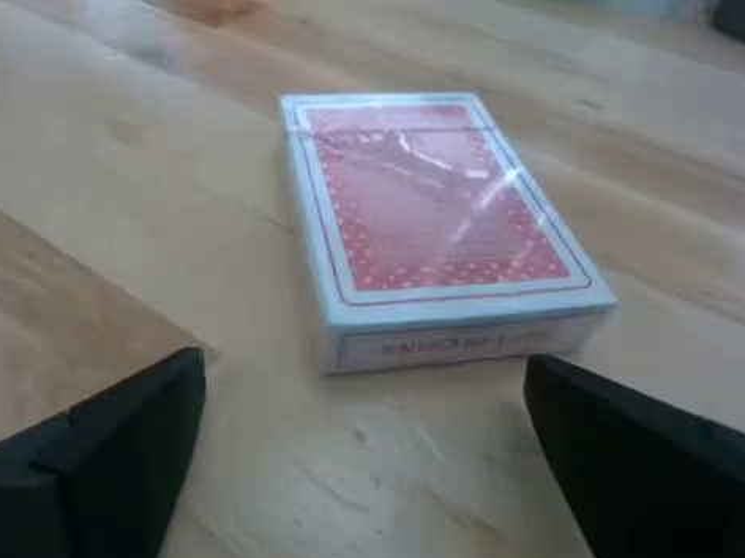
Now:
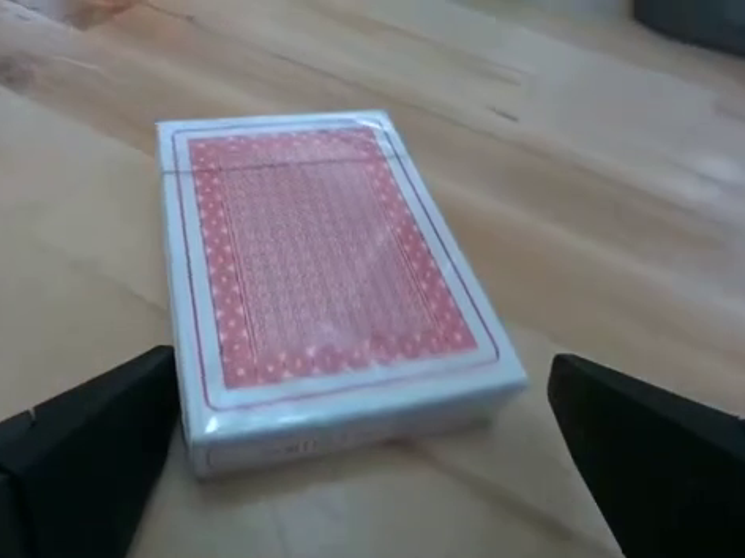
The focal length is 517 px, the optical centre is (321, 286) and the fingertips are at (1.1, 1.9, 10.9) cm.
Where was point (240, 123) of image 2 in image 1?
[350, 99]
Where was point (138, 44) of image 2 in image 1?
[261, 39]
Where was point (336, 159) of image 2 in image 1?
[435, 129]
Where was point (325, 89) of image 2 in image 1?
[421, 76]
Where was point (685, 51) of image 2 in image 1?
out of view
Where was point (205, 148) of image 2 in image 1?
[322, 117]
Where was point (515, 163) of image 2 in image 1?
[597, 141]
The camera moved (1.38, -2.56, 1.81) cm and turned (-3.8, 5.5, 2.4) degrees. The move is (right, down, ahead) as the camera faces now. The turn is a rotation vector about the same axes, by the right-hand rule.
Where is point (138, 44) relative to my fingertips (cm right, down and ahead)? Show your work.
In image 1: (261, 39)
Lens distortion: small
Corrected for the turn = (261, 39) rotated by (3.8, -5.5, -2.4) degrees = (195, -5)
Shift in x = 195 - 138 = 57 px
Pixels from centre = 195 - 321 = -126 px
Depth = (focal length * move right - pixels from centre * move ahead) / shift = (517 * 1.38 - (-126) * 1.81) / 57 = (713.46 - (-228.06)) / 57 = 941.52 / 57 = 16.5 cm
Right of the camera = (x - centre x) * depth / focal length = (138 - 321) * 16.5 / 517 = -5.8 cm
Down from the camera = (y - centre y) * depth / focal length = (44 - 286) * 16.5 / 517 = -7.7 cm
From the fingertips = (right, down, depth) - fingertips = (-5.8, -7.7, 16.5) - (1.1, 1.9, 10.9) = (-6.9, -9.6, 5.6) cm
Between the fingers? no
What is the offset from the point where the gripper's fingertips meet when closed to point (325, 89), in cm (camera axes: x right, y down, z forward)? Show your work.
In image 1: (421, 76)
Lens distortion: small
Corrected for the turn = (421, 76) rotated by (3.8, -5.5, -2.4) degrees = (363, 35)
Shift in y = 35 - 89 = -54 px
Pixels from centre = 35 - 286 = -251 px
Depth = (focal length * move down - pixels from centre * move ahead) / shift = (517 * (-2.56) - (-251) * 1.81) / (-54) = (-1323.52 - (-454.31)) / (-54) = -869.21 / (-54) = 16.1 cm
Right of the camera = (x - centre x) * depth / focal length = (325 - 321) * 16.1 / 517 = 0.1 cm
Down from the camera = (y - centre y) * depth / focal length = (89 - 286) * 16.1 / 517 = -6.1 cm
From the fingertips = (right, down, depth) - fingertips = (0.1, -6.1, 16.1) - (1.1, 1.9, 10.9) = (-1.0, -8.0, 5.2) cm
Between the fingers? no
